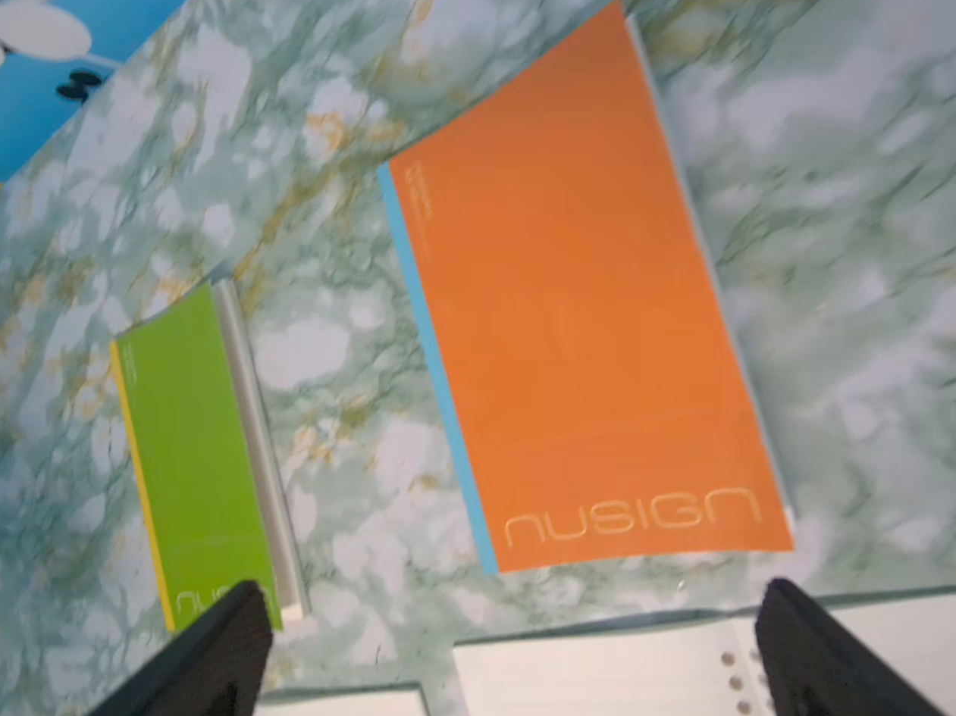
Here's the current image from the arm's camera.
| the orange notebook width across | 14.1 cm |
| the green cover-the lined page seen at (609, 706) closer to camera | The lined page |
| the orange notebook camera range | 23.1 cm |
